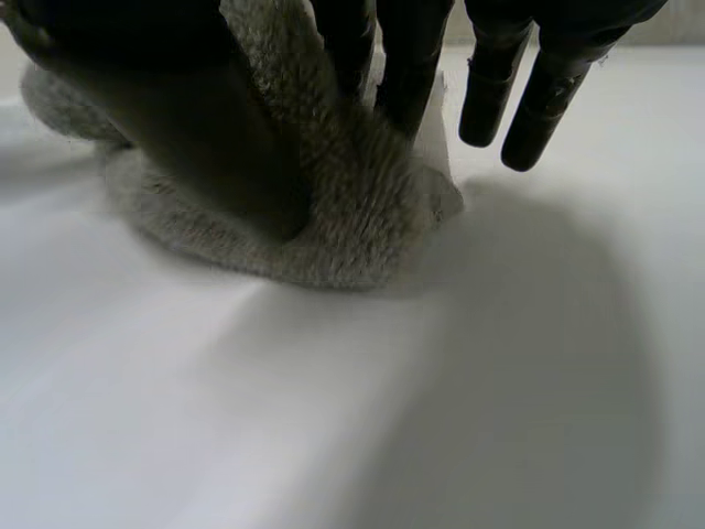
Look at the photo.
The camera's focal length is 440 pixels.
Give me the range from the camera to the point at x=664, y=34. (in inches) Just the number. 19.9
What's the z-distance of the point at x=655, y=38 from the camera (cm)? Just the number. 51.0
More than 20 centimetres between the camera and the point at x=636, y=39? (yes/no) Yes.
